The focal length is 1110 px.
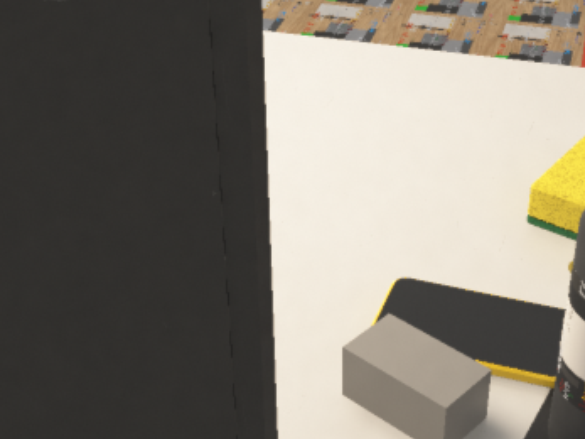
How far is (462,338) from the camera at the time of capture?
0.664 metres

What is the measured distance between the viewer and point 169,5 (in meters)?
0.252

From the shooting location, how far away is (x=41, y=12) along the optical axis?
269 mm

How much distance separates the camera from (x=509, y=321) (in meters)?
0.676

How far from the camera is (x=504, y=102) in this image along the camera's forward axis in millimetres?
930

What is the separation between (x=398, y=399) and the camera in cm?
60.2

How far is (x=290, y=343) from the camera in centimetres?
67.7
